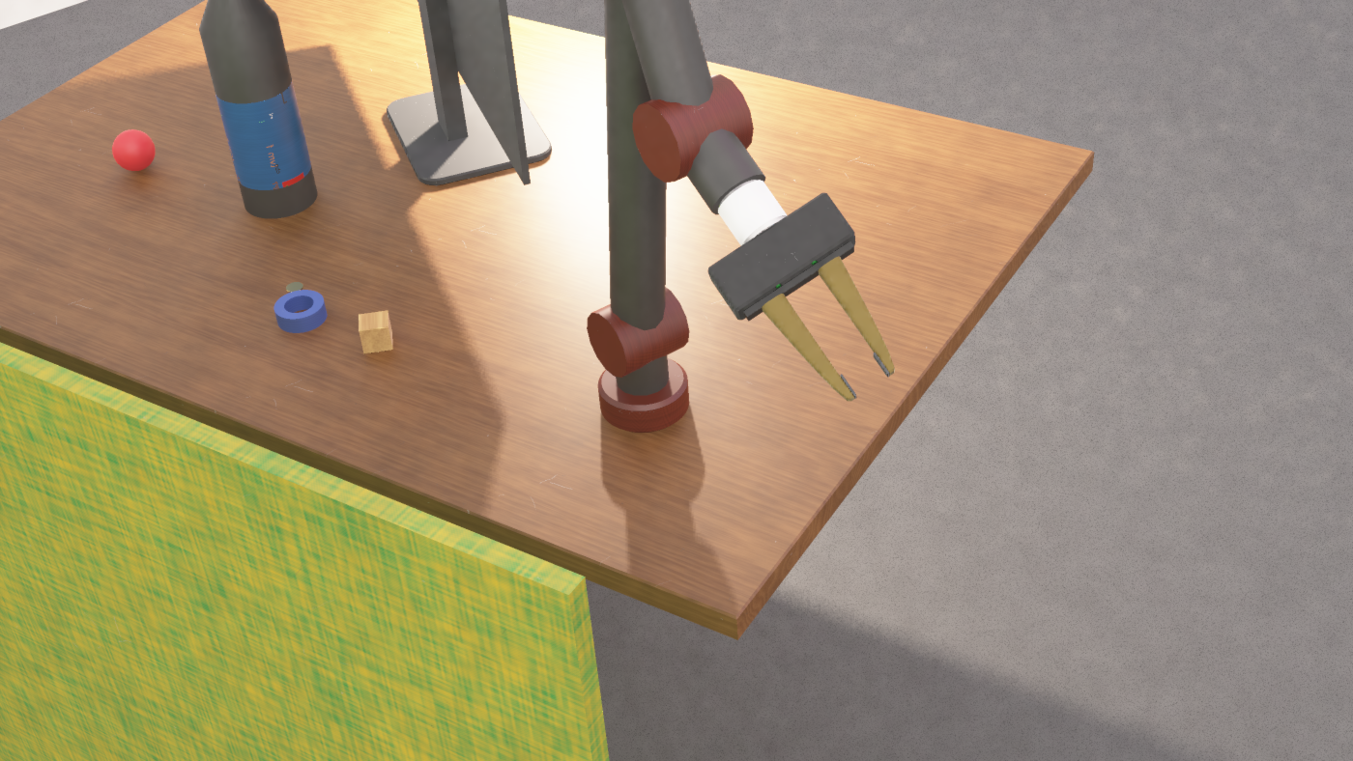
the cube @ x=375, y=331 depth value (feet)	5.9
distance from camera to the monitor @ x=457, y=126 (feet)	6.9
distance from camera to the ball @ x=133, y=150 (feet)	6.9
